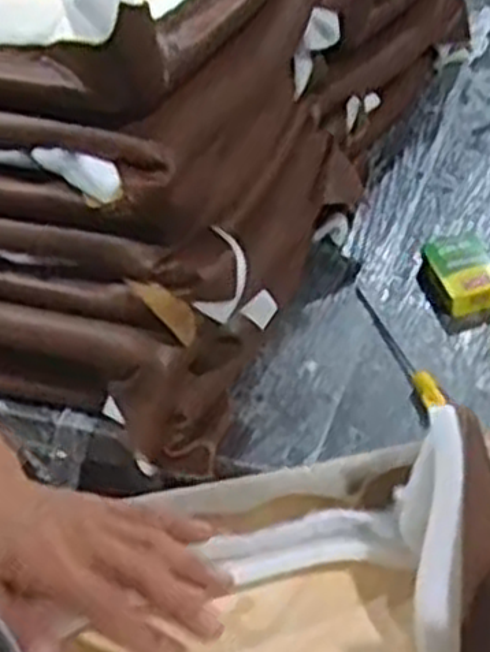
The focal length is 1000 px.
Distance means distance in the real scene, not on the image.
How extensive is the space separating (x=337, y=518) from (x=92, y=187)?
18.04 inches

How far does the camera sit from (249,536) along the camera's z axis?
0.592 m

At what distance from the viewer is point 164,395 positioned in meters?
1.090

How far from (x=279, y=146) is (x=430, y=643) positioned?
0.747 meters

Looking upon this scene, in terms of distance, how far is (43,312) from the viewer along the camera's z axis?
108.2 centimetres

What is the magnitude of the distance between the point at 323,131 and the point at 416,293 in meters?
0.238

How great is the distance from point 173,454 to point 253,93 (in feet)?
1.336

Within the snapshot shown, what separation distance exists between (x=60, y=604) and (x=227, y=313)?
518 mm

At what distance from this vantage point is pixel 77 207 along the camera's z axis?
98.0cm

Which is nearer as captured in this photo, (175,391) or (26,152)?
(26,152)

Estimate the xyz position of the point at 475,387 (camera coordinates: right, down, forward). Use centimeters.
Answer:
(26.4, 7.0, 112.7)

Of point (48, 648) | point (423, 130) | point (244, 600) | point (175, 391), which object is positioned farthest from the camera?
point (423, 130)

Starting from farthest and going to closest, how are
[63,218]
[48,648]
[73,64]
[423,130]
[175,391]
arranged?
[423,130], [175,391], [63,218], [73,64], [48,648]

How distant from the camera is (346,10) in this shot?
1238 mm

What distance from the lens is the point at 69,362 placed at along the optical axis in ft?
3.628

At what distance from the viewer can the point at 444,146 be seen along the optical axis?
4.723ft

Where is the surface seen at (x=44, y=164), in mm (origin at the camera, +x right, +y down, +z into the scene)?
(-186, -151, 954)

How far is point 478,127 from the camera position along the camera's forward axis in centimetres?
147.5

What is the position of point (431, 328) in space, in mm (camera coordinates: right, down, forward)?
(227, 3, 1200)

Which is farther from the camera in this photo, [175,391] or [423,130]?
[423,130]

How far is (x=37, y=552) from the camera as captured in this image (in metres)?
0.542

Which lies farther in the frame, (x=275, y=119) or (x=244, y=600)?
(x=275, y=119)

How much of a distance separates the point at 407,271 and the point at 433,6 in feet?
1.454
